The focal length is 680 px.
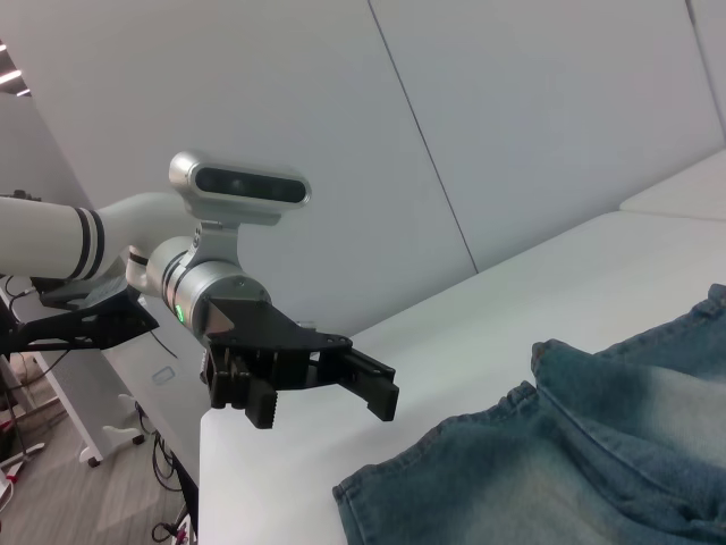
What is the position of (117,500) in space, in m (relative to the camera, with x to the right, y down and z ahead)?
(-0.887, 0.793, 2.436)

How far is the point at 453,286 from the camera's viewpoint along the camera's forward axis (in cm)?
88.2

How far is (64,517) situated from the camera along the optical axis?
249.7 cm

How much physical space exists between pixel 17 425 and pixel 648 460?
4037 mm

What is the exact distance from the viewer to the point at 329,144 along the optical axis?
0.832m

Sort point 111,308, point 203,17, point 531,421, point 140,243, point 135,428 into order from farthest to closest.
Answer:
1. point 135,428
2. point 111,308
3. point 203,17
4. point 140,243
5. point 531,421

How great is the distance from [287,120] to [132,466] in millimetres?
2243

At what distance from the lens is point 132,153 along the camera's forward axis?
788 millimetres

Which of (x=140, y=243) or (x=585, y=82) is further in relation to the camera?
(x=585, y=82)

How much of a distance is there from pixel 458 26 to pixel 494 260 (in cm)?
29.6

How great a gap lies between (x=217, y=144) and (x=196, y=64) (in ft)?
0.298

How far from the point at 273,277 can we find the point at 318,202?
108 mm

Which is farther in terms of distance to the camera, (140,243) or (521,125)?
(521,125)

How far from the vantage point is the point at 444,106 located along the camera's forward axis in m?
0.851

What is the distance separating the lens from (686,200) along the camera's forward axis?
817 mm

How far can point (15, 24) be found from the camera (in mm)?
736

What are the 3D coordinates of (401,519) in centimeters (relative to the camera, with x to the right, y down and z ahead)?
(2.0, 16.0, 45.2)

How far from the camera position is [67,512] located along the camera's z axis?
251.6cm

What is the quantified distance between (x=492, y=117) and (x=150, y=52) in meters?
0.413

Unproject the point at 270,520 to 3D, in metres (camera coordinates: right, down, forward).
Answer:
(-0.077, 0.190, 0.534)

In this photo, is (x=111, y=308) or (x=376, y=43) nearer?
(x=376, y=43)

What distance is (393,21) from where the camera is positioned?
81.5cm

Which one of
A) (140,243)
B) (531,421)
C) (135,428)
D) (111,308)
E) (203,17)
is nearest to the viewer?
(531,421)
